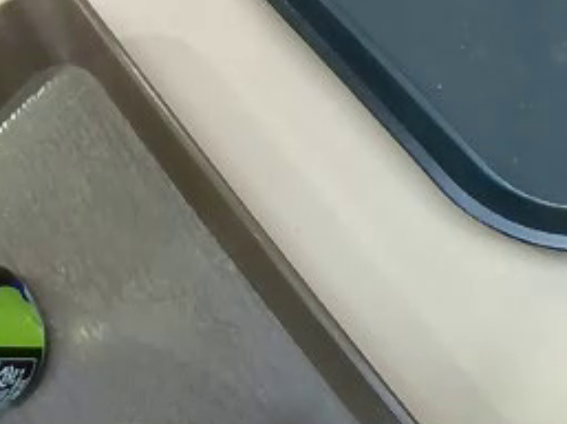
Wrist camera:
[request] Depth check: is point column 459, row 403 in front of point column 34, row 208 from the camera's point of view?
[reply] Yes
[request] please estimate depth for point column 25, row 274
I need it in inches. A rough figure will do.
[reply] 11
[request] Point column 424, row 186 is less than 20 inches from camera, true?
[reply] Yes
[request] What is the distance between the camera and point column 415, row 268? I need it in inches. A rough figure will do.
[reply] 10
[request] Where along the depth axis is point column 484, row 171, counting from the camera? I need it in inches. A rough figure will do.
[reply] 10
